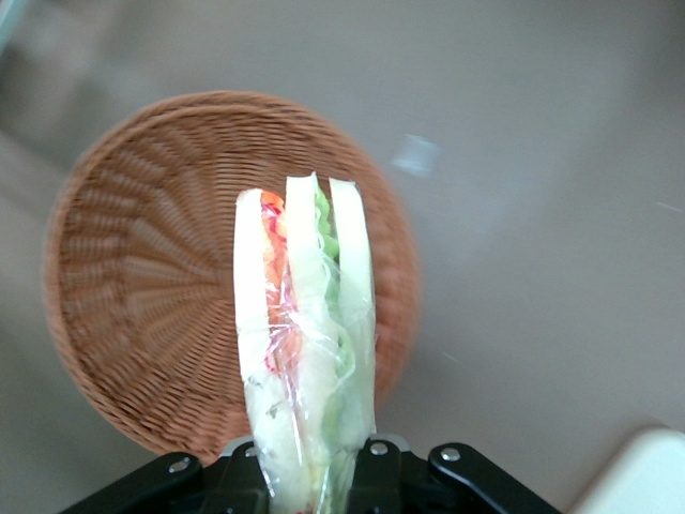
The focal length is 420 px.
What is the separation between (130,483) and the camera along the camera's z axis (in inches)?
3.89

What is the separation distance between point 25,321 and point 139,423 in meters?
0.160

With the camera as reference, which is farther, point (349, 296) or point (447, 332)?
point (447, 332)

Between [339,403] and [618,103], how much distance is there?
14.30 inches

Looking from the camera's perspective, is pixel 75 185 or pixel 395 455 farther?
pixel 75 185

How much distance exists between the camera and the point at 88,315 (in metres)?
0.348

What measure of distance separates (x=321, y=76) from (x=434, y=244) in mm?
173

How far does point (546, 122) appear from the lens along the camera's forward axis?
1.129 ft

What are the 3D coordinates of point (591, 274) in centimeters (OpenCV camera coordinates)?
(20.9, 1.0, 35.2)

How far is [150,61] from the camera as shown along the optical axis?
1.180ft

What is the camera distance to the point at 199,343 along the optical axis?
36.7 centimetres

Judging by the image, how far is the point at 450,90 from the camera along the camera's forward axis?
347mm

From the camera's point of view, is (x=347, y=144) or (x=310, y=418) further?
(x=347, y=144)

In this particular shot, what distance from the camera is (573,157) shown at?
1.132 ft

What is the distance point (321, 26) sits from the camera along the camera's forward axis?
1.145 feet

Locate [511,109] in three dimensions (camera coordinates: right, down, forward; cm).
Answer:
(13.8, -12.8, 34.5)

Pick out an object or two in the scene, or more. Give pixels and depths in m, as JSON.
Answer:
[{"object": "sandwich", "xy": [305, 343], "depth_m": 0.115}, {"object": "basket", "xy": [140, 311], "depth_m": 0.367}]

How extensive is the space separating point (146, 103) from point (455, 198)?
283 mm
